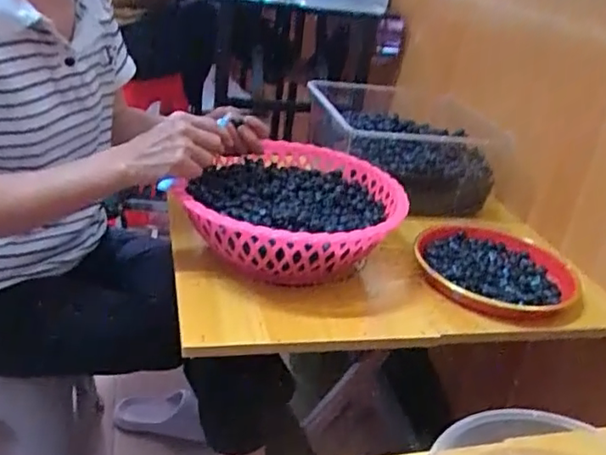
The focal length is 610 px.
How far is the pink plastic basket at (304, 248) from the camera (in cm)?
83.4
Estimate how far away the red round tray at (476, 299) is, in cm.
84.7
